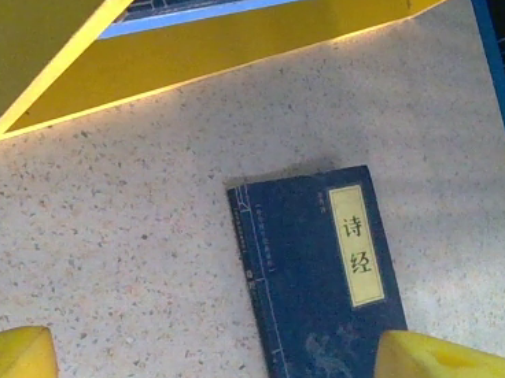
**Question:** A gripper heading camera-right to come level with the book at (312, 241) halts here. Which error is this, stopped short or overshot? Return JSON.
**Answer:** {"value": "stopped short"}

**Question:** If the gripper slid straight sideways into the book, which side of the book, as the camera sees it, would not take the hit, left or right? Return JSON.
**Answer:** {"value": "right"}

